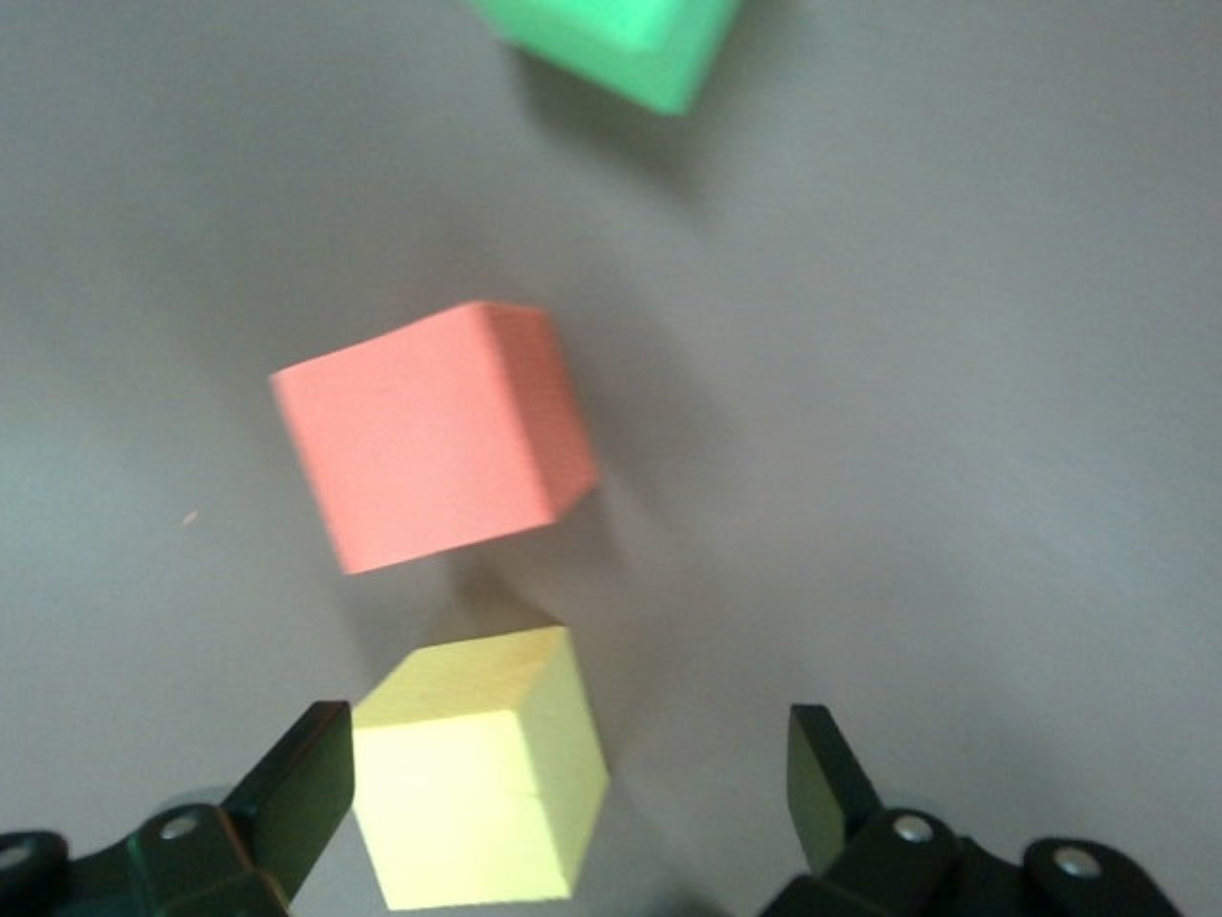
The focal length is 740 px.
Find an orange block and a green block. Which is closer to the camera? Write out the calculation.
Orange block: pixel (436, 461), depth ≈ 19.5 cm
Green block: pixel (613, 37), depth ≈ 16.8 cm
Compare the depths: 16.8 < 19.5
Closer: green block
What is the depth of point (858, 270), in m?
0.22
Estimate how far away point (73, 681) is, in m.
0.31
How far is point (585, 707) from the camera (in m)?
0.26
